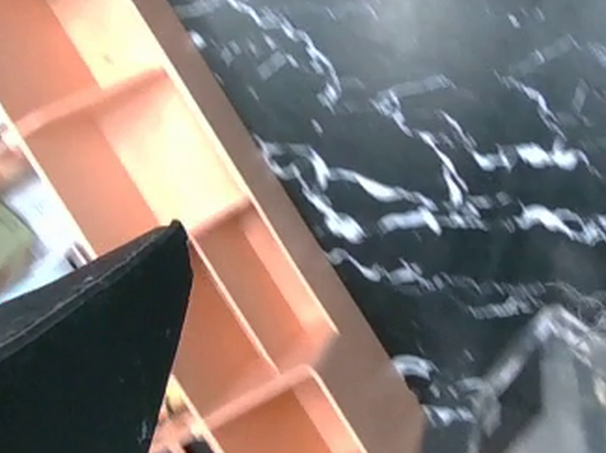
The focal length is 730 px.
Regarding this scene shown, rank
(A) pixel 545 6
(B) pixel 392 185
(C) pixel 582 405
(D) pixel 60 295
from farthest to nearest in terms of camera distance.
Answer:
(B) pixel 392 185, (A) pixel 545 6, (C) pixel 582 405, (D) pixel 60 295

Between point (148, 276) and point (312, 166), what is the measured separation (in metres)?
0.279

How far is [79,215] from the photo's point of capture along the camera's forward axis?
35.8 cm

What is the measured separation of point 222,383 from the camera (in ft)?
1.247

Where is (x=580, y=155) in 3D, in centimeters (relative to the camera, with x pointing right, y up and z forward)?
(14.4, 3.6, 36.5)

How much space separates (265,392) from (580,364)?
0.147 meters

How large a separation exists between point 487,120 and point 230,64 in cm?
14.4

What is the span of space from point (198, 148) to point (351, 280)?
11.1 centimetres

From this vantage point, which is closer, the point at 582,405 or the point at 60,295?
the point at 60,295

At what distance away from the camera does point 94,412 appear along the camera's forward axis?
11.4cm

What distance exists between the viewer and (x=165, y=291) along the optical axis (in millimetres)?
141

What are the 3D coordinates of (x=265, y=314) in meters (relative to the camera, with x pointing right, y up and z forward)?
(-0.018, -0.045, 0.390)

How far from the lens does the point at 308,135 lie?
1.321ft

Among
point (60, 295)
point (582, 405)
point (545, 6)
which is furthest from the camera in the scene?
point (545, 6)

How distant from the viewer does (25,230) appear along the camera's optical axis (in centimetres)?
43.4

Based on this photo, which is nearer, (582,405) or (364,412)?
(582,405)

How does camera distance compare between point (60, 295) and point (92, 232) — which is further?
point (92, 232)

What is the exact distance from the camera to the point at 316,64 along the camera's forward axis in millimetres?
392

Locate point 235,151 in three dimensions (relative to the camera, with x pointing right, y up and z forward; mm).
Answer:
(-34, 39, 385)

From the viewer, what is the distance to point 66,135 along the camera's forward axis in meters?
0.375

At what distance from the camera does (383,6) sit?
0.375 metres

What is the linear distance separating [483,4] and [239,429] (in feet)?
0.808

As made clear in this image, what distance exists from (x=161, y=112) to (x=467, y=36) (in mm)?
165
